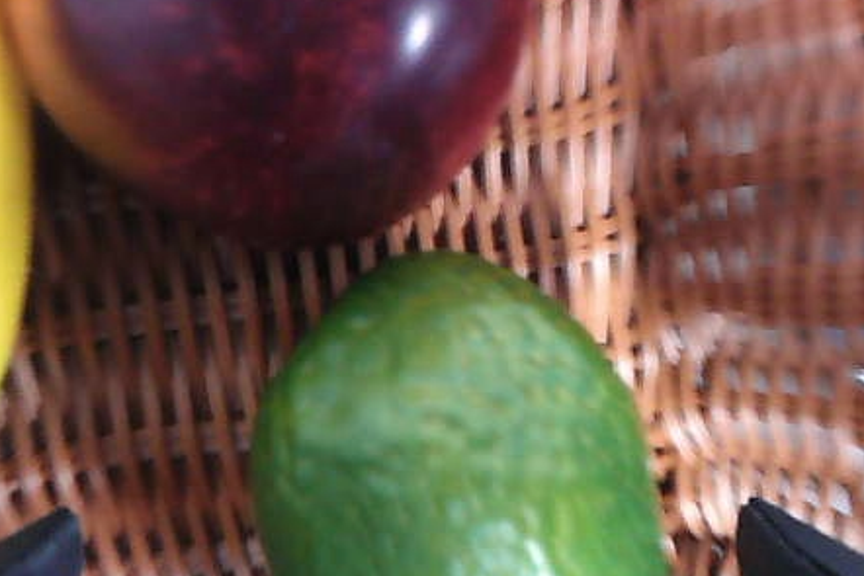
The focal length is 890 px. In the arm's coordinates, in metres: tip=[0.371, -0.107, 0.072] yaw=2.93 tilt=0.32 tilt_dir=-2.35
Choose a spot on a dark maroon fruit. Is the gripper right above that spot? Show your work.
Dark maroon fruit: pixel (284, 22)
Where the gripper would land: (420, 528)
Error right in the image ≈ -0.018 m
Error up in the image ≈ 0.064 m
Image right, in the arm's axes = (cos(yaw), sin(yaw)) = (cos(2.93), sin(2.93)) = (-0.978, 0.210)
Image up, in the arm's axes = (-sin(yaw), cos(yaw)) = (-0.210, -0.978)
Move = error right * image right + error up * image up = -0.018 * (-0.978, 0.210) + 0.064 * (-0.210, -0.978) = (0.004, -0.066) m
Goal = tip + move = (0.371, -0.107) + (0.004, -0.066) = (0.375, -0.173) m
Length of the move = sqrt(0.004^2 + (-0.066)^2) = 0.066 m
Lined up (within 0.02 m)? 0.066 >= 0.02, so no
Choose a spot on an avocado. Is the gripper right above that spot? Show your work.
Avocado: pixel (458, 512)
Where the gripper would land: (420, 528)
Error right in the image ≈ 0.000 m
Error up in the image ≈ 0.009 m
Image right, in the arm's axes = (cos(yaw), sin(yaw)) = (cos(2.93), sin(2.93)) = (-0.978, 0.210)
Image up, in the arm's axes = (-sin(yaw), cos(yaw)) = (-0.210, -0.978)
Move = error right * image right + error up * image up = 0.000 * (-0.978, 0.210) + 0.009 * (-0.210, -0.978) = (-0.002, -0.009) m
Goal = tip + move = (0.371, -0.107) + (-0.002, -0.009) = (0.369, -0.116) m
Length of the move = sqrt((-0.002)^2 + (-0.009)^2) = 0.009 m
Lined up (within 0.02 m)? 0.009 < 0.02, so yes
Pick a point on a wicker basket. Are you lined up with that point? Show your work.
Wicker basket: pixel (810, 198)
Where the gripper would land: (420, 528)
Error right in the image ≈ 0.066 m
Error up in the image ≈ 0.045 m
Image right, in the arm's axes = (cos(yaw), sin(yaw)) = (cos(2.93), sin(2.93)) = (-0.978, 0.210)
Image up, in the arm's axes = (-sin(yaw), cos(yaw)) = (-0.210, -0.978)
Move = error right * image right + error up * image up = 0.066 * (-0.978, 0.210) + 0.045 * (-0.210, -0.978) = (-0.074, -0.030) m
Goal = tip + move = (0.371, -0.107) + (-0.074, -0.030) = (0.297, -0.137) m
Length of the move = sqrt((-0.074)^2 + (-0.030)^2) = 0.080 m
Lined up (within 0.02 m)? 0.080 >= 0.02, so no
